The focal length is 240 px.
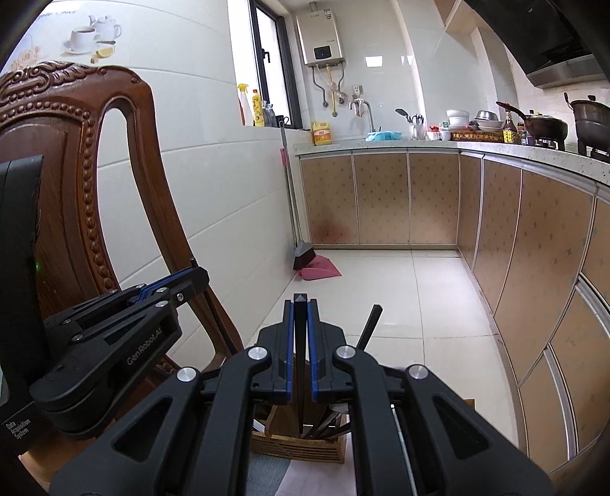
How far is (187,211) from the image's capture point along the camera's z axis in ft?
2.38

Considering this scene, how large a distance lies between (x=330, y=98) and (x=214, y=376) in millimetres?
2225

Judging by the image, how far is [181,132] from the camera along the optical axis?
0.66m

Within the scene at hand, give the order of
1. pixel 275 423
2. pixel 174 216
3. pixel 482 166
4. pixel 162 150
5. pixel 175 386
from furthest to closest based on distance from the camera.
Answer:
pixel 482 166 → pixel 162 150 → pixel 174 216 → pixel 275 423 → pixel 175 386

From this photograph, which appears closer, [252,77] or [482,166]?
[482,166]

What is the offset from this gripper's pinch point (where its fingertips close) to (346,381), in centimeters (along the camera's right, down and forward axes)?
(1.4, 0.8, -6.0)

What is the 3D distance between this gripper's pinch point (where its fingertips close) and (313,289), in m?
1.30

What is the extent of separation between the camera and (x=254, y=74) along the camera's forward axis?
128.3 centimetres

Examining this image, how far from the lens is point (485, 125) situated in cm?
97.8

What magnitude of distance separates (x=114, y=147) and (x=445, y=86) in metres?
1.95

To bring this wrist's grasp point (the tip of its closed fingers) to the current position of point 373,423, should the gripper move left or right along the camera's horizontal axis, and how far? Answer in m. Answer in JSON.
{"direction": "right", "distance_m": 0.017}

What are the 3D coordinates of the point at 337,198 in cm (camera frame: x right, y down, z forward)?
(25.5, -36.3, 167.6)

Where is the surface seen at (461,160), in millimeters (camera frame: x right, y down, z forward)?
(1040, -568, 1197)

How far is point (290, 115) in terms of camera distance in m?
1.84

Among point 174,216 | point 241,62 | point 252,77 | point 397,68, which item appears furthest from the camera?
point 397,68

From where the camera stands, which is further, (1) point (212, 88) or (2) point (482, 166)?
(2) point (482, 166)

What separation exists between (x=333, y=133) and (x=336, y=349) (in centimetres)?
216.7

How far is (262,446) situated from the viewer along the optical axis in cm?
21.7

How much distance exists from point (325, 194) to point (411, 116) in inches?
35.97

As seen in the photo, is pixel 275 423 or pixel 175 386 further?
pixel 275 423

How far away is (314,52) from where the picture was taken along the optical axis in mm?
1522

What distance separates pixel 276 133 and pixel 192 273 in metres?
1.34

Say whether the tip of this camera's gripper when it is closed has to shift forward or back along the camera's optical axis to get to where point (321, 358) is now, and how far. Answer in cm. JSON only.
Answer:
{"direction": "back", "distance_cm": 5.0}

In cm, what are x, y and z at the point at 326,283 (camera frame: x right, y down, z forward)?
(15.2, 22.0, 145.3)

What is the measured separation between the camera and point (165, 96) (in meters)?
0.56

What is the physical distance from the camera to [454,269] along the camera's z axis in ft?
4.26

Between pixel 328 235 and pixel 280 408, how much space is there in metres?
1.66
